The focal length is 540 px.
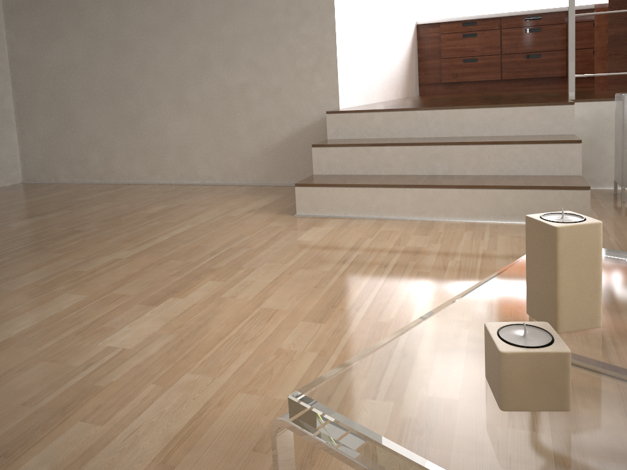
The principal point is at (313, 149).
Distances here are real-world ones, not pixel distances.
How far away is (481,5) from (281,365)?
5.79 meters

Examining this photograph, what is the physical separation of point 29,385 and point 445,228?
59.1 inches

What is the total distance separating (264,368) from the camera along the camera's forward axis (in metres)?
1.11

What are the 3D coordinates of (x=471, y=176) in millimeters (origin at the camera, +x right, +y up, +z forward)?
(698, -121, 2374)

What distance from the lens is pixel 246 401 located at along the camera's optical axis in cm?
99

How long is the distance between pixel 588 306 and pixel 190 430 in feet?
2.19

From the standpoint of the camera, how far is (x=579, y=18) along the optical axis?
5.26 meters

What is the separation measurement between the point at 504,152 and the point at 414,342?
185 centimetres

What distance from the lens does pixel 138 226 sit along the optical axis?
241cm

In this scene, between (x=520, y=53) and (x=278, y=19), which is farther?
(x=520, y=53)

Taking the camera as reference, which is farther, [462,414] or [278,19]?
[278,19]

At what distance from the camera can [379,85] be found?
4.07 metres

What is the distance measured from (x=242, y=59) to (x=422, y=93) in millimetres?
3083

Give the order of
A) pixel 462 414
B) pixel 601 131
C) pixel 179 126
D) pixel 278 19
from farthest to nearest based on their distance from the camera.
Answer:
pixel 179 126 → pixel 278 19 → pixel 601 131 → pixel 462 414

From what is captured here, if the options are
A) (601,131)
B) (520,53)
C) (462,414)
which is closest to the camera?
(462,414)

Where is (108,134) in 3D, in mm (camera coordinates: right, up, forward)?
(-1407, 98, 3682)

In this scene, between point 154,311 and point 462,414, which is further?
point 154,311

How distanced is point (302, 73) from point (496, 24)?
3178 mm

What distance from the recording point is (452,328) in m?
0.69

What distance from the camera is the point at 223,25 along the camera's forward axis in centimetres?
329

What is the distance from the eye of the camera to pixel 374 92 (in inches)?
154

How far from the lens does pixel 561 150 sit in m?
2.27

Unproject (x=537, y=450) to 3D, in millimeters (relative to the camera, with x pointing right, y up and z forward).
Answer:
(192, -258, 459)
